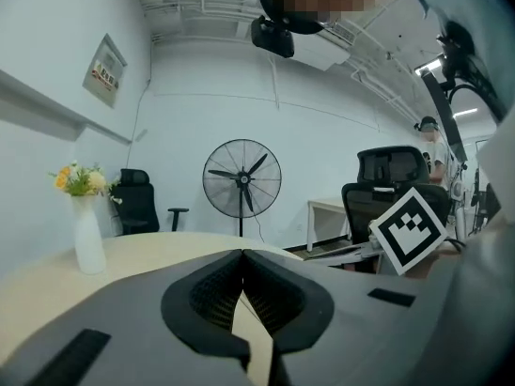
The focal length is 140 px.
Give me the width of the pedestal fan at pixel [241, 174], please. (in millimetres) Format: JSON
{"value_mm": 807}
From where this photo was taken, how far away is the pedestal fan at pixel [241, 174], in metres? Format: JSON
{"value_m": 1.417}
